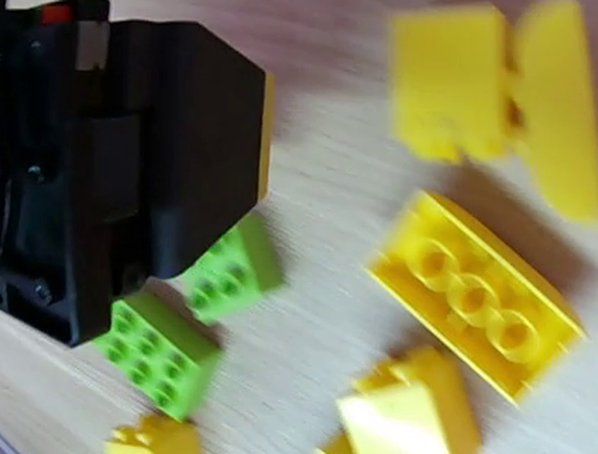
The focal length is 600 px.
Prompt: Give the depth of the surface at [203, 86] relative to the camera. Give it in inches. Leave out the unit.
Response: 5.1

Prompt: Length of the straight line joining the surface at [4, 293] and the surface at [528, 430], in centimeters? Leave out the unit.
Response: 16.7

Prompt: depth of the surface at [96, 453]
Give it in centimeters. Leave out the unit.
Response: 30.2

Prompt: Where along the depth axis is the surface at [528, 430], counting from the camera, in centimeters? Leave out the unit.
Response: 18.4

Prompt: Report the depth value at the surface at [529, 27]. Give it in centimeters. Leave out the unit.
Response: 14.5

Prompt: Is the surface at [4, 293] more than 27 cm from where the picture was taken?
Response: no

